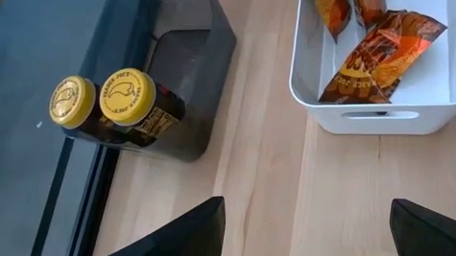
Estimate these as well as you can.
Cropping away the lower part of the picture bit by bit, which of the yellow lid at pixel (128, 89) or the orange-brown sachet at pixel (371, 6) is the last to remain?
the orange-brown sachet
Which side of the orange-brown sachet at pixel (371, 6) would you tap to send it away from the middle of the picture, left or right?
left
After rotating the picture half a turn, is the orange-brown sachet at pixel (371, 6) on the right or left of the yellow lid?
left
